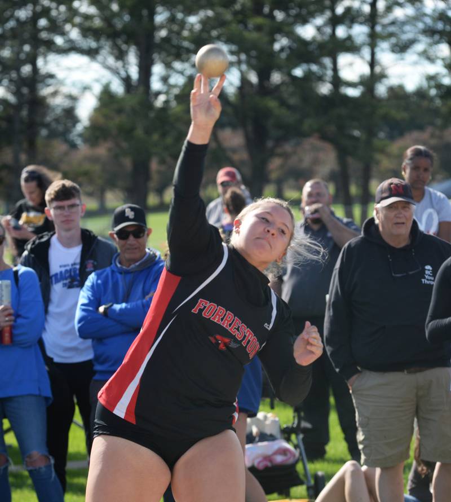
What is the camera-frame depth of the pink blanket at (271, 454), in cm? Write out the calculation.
Opposite edges: (245, 460), (298, 451)
True size parallel to the image plane ≈ 38.8 cm
Apparent size = sqrt((298 - 245)^2 + (460 - 451)^2) = 54 px
Focal length ≈ 1470 px
Depth = focal length * true size / apparent size = 1470 * 38.8 / 54 = 1056.2 cm
